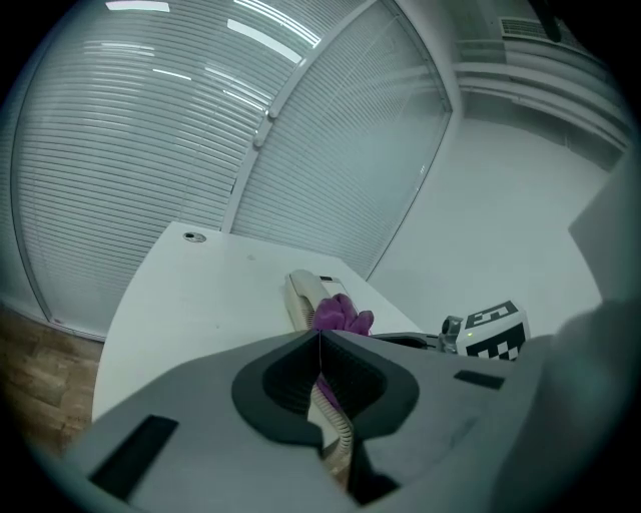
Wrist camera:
[request] Tell me the distance from the viewpoint to point x=195, y=303. Tell me briefly.
[reply] Point x=195, y=303 lies at roughly 212 mm from the camera.
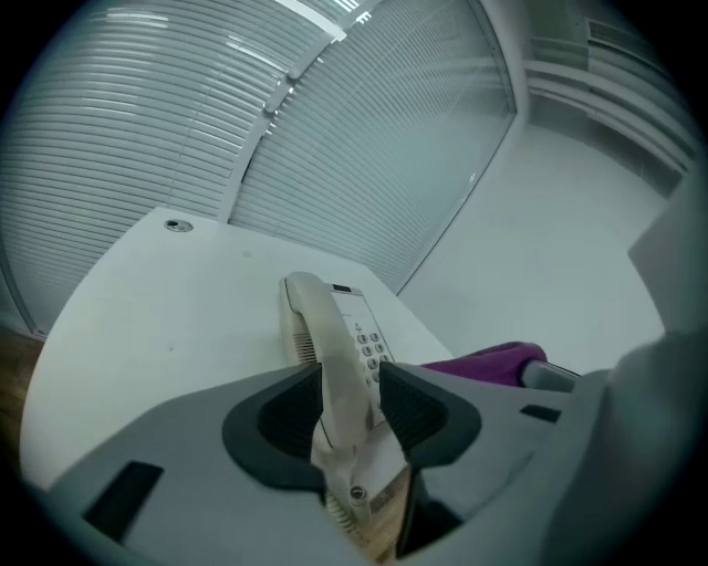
[request] Tell me the distance from the viewpoint to point x=393, y=399. Tell me briefly.
[reply] Point x=393, y=399 lies at roughly 93 mm from the camera.
